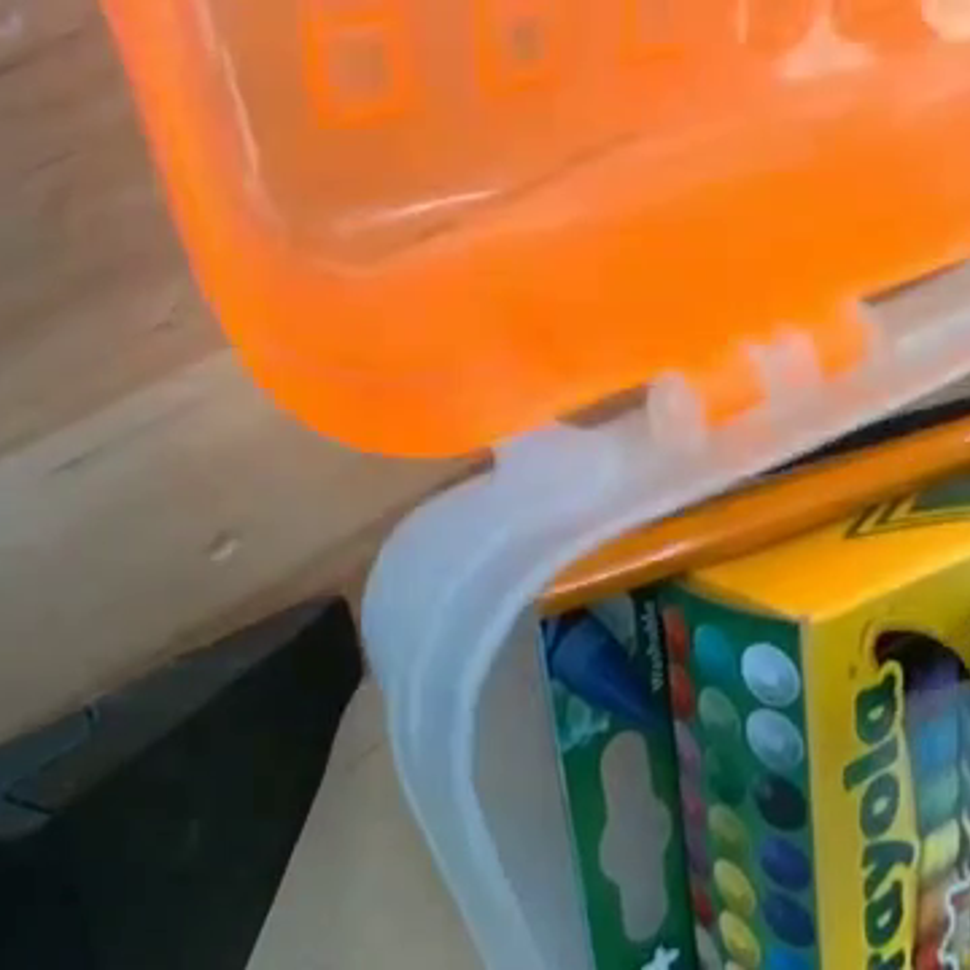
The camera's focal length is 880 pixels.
The separation between the fingertips and the pencil measures 2.6 centimetres.
In the tool frame, the yellow-green crayon pack at column 877, row 863's up/down displacement from the approach line is 2.5 centimetres down.
From the hand's current position, the yellow-green crayon pack at column 877, row 863 is to the right.
